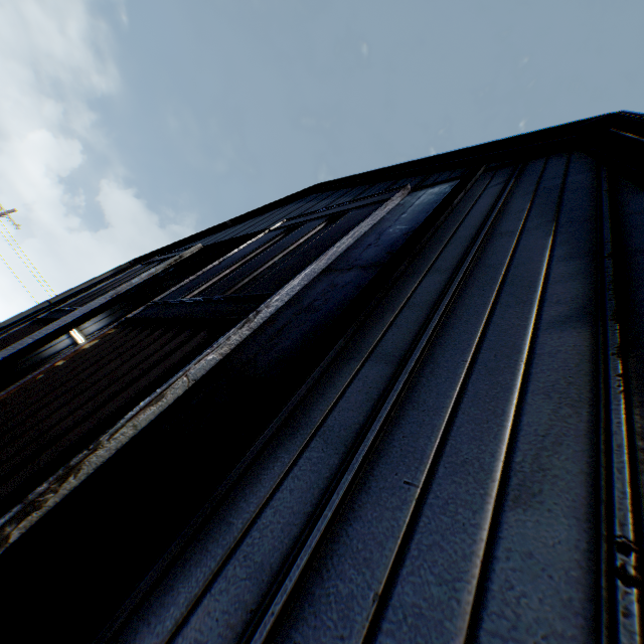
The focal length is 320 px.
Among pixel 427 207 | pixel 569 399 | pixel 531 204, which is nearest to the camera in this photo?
pixel 569 399

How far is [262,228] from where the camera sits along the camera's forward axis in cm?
1309

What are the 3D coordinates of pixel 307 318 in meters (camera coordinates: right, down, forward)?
(-0.19, -0.05, 4.21)

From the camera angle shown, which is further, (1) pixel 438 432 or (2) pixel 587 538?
(1) pixel 438 432

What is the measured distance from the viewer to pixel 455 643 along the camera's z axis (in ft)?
4.11

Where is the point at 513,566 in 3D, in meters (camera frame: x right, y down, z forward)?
(0.82, 1.05, 1.38)

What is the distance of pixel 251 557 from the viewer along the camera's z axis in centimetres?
184

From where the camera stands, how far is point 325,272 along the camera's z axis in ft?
18.1

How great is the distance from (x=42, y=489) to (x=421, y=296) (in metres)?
4.04

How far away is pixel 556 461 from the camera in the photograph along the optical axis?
1.67 meters

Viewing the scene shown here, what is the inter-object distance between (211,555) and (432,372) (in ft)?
6.34

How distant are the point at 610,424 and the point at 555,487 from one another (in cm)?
50

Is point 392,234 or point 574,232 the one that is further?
point 392,234

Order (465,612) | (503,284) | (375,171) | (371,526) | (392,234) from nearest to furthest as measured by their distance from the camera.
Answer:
(465,612) < (371,526) < (503,284) < (392,234) < (375,171)

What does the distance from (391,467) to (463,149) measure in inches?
377

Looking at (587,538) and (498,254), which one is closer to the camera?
(587,538)

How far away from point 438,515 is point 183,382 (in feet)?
10.1

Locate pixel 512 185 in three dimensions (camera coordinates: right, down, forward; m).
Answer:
(3.41, -2.44, 5.77)

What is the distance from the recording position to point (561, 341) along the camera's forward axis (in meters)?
2.33

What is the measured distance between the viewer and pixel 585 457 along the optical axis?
5.36ft

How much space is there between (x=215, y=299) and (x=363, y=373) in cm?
404

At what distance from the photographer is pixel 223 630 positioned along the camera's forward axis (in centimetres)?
158

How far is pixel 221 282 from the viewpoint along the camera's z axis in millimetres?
7051
